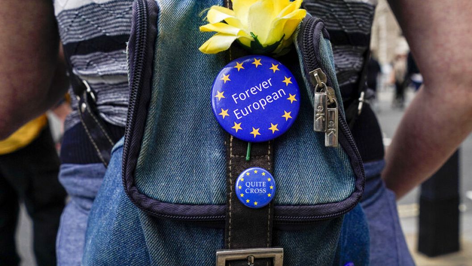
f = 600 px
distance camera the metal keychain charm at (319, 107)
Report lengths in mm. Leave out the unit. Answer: 488
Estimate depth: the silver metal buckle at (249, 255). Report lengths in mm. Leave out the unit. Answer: 485
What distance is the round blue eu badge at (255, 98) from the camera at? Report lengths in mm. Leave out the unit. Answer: 495
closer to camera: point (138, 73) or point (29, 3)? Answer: point (138, 73)
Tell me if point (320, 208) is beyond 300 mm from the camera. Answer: yes
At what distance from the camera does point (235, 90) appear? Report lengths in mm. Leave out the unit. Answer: 490
